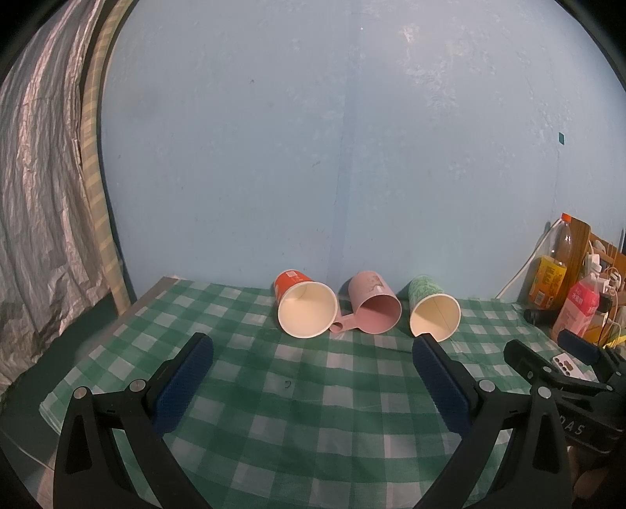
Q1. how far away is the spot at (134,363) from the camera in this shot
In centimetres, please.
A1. It's 23.6 cm away.

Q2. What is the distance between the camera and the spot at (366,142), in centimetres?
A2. About 35.5 cm from the camera.

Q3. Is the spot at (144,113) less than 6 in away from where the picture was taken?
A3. No.

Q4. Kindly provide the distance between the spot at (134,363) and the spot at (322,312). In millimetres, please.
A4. Close to 287 mm.

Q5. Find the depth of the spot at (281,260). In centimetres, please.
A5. Maybe 44.1 cm.

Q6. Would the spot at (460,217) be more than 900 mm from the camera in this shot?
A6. No.

